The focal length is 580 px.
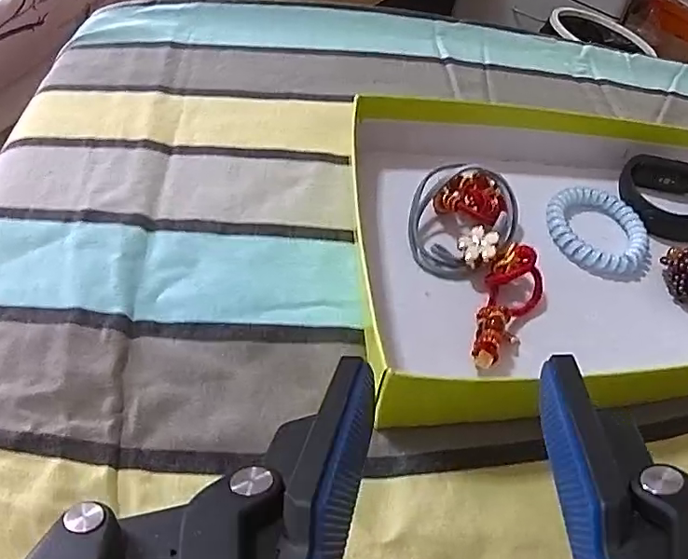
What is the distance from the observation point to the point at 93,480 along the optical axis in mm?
162

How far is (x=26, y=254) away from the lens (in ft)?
0.695

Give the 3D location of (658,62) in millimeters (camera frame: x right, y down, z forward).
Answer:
(253, -177, 393)

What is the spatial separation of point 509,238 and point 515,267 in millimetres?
28

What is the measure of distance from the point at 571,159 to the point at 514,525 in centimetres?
20.0

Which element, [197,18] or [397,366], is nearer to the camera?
[397,366]

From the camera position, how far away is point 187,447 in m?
0.175

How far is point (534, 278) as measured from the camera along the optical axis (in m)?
0.224

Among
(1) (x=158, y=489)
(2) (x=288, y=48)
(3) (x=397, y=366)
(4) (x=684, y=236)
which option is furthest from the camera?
(2) (x=288, y=48)

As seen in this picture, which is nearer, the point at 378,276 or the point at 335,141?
the point at 378,276

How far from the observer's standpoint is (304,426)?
0.328ft

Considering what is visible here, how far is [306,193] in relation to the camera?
257 mm

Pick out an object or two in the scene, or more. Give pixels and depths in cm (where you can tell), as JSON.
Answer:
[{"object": "black wristband", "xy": [674, 194], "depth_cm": 28.6}, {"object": "blue coil hair tie", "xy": [597, 231]}, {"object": "striped cloth", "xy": [143, 271], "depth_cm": 21.6}, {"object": "shallow lime-green box", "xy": [469, 402], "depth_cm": 17.5}]

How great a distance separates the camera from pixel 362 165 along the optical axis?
270 millimetres

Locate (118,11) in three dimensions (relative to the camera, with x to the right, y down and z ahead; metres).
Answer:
(-0.167, -0.179, 0.349)

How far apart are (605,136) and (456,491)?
8.21 inches

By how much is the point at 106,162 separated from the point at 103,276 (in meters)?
0.071

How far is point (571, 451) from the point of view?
3.39 inches
